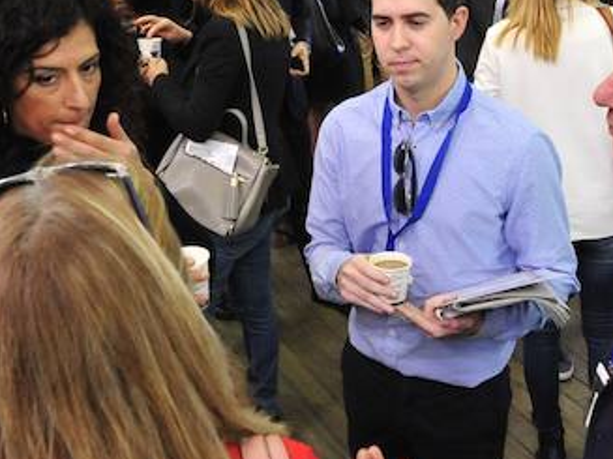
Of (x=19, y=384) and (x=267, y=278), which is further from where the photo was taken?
(x=267, y=278)

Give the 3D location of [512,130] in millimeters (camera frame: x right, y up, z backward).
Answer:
(394, 194, -2138)

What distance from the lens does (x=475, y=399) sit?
2.17 m

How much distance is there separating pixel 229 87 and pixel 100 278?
2.23 meters

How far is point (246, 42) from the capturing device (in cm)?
318

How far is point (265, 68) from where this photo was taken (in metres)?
3.25

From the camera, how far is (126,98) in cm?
209

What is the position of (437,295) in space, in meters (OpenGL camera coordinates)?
(0.25, -0.13, -2.10)

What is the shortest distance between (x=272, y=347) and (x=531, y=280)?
156 cm

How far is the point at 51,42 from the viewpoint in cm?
181

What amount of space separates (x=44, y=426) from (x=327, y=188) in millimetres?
1435

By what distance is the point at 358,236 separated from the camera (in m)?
2.27

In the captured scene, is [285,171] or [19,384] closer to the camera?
[19,384]

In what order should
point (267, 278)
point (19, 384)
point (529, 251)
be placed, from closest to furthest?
point (19, 384) → point (529, 251) → point (267, 278)

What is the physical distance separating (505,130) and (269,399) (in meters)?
1.66

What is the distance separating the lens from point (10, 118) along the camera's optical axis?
1839 mm

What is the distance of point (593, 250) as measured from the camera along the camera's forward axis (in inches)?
130

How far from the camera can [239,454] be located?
3.48ft

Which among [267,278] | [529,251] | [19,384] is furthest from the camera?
[267,278]

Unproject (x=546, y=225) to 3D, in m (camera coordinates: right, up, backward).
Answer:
(0.46, 0.01, -2.14)

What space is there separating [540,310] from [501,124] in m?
0.38

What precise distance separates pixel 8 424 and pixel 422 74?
1.39 metres

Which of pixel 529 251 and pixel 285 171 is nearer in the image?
pixel 529 251
